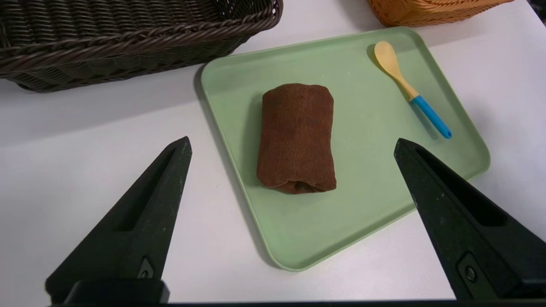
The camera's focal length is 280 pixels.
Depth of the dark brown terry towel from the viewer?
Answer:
275 millimetres.
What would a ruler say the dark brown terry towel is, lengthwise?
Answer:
123 millimetres.
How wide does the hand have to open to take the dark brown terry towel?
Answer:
76 millimetres.
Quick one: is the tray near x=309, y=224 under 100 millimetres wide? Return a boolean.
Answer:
False
